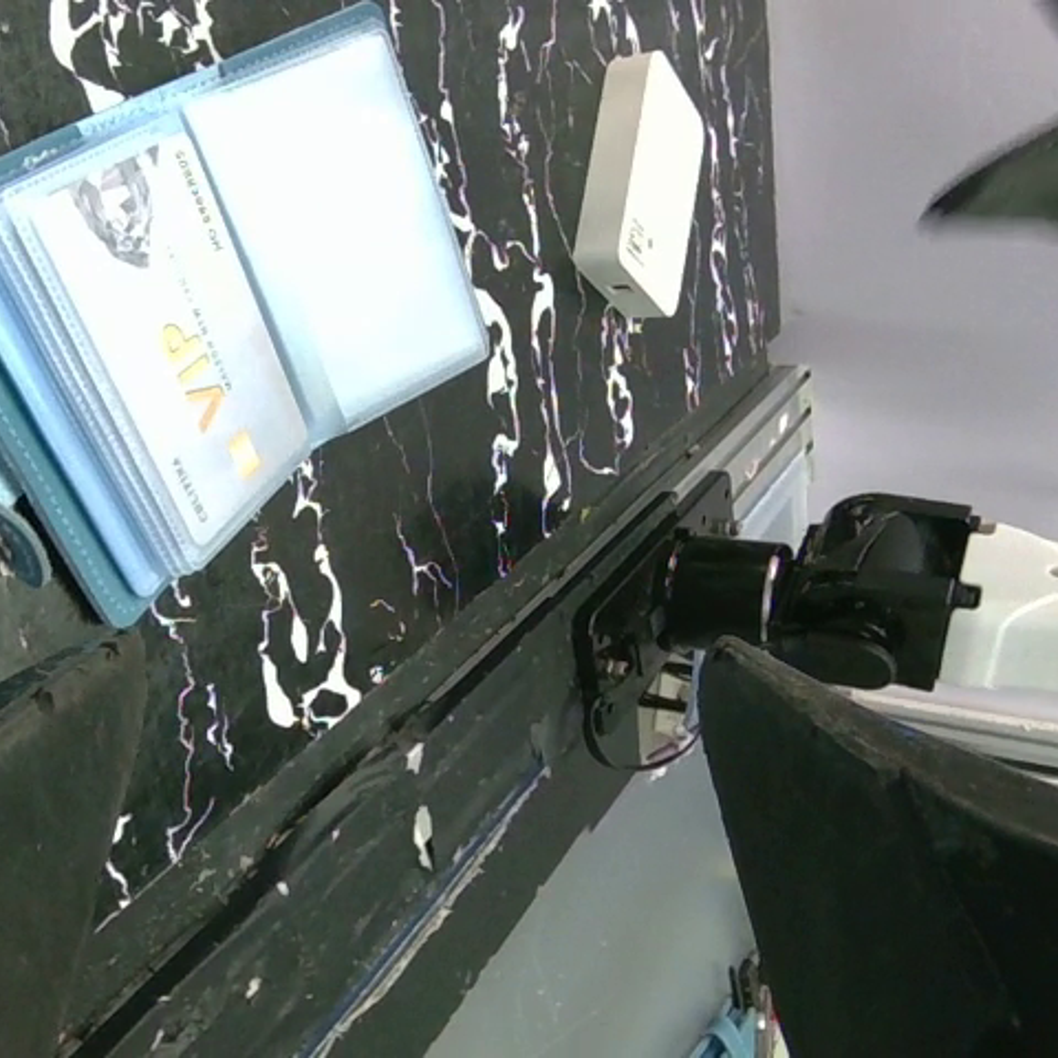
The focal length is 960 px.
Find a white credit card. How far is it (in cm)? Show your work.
Location: (128, 225)
Edges: (100, 169), (260, 500)
Apparent span = sqrt((260 - 100)^2 + (500 - 169)^2) = 368 px
Real span ≈ 8.7 cm
Distance from the camera = focal length * real span / apparent span = 960 * 8.7 / 368 = 22.7 cm
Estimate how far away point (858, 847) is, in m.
0.093
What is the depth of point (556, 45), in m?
0.392
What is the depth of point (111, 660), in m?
0.132
